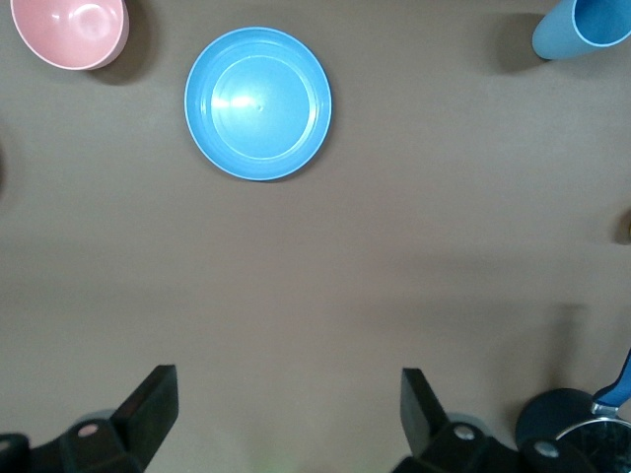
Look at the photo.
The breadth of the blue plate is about 20 cm.
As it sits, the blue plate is 2 cm tall.
